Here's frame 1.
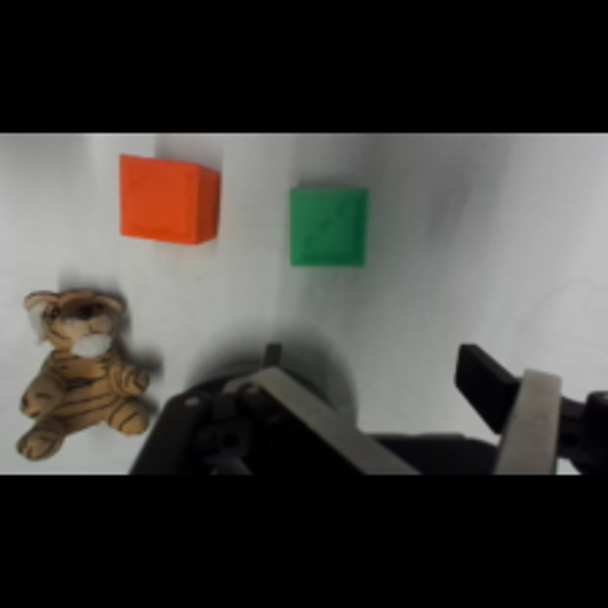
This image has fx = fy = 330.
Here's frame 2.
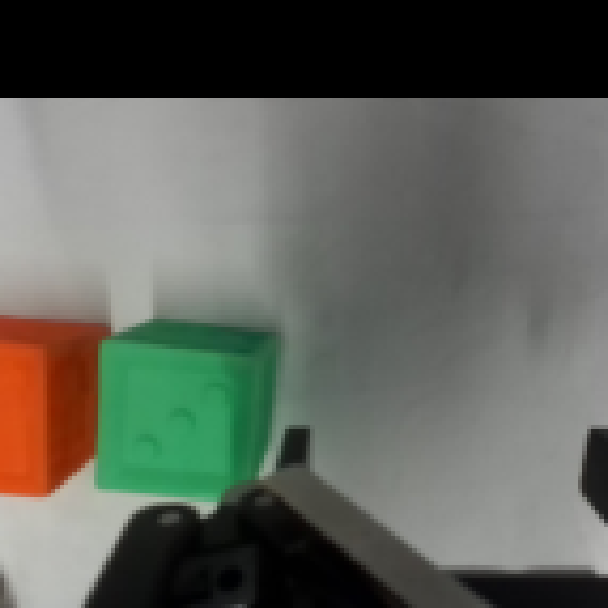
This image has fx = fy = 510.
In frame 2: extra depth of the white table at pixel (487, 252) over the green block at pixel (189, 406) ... 38 millimetres
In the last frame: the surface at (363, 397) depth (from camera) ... 212 millimetres
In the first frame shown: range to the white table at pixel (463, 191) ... 262 millimetres
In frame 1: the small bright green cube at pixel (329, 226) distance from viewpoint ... 221 millimetres
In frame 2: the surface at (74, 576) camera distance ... 226 millimetres
